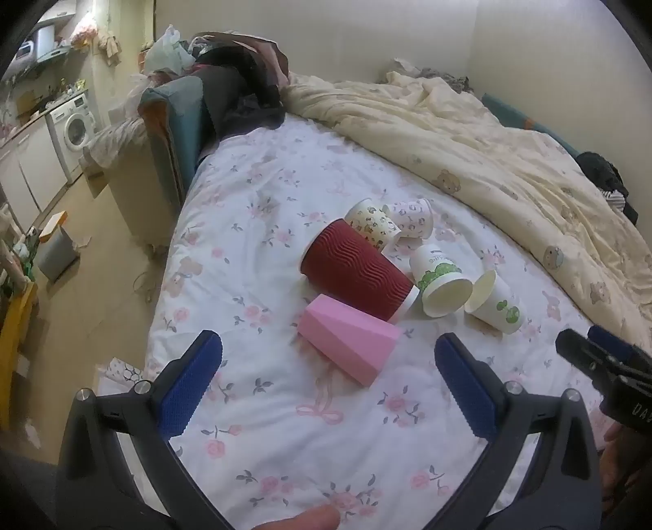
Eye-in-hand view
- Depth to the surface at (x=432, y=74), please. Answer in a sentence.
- The depth is 112.4cm.
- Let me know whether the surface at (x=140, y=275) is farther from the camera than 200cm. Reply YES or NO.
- NO.
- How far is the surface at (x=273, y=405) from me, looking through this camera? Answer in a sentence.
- The camera is 21.7cm from the surface at (x=273, y=405).
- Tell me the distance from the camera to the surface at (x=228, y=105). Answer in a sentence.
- The depth is 65.2cm.
